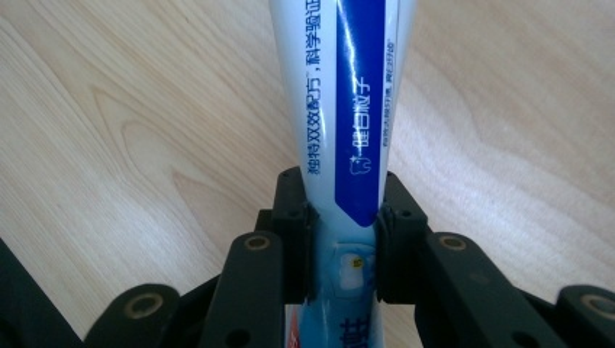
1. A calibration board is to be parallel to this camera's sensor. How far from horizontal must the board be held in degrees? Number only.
8
